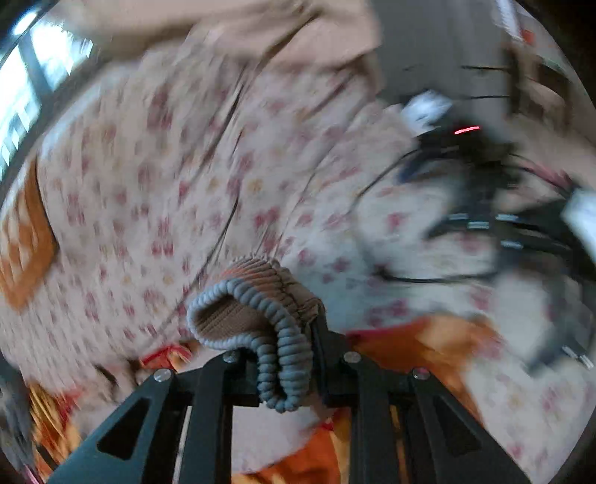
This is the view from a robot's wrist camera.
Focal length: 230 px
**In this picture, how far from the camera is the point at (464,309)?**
168 mm

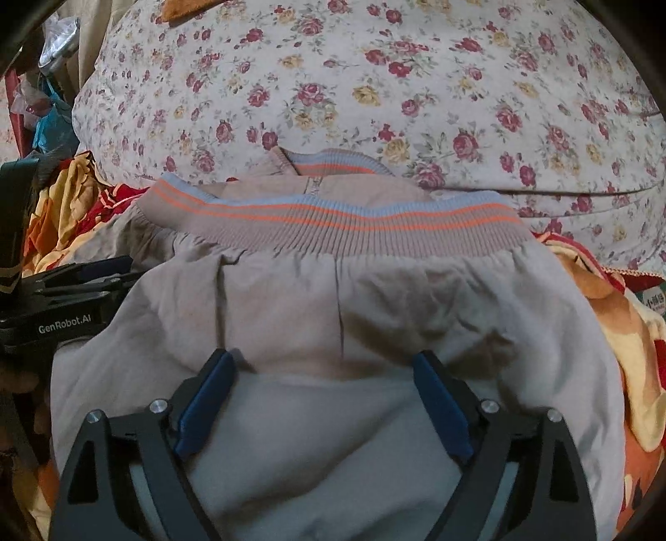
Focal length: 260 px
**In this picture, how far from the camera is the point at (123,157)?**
318 mm

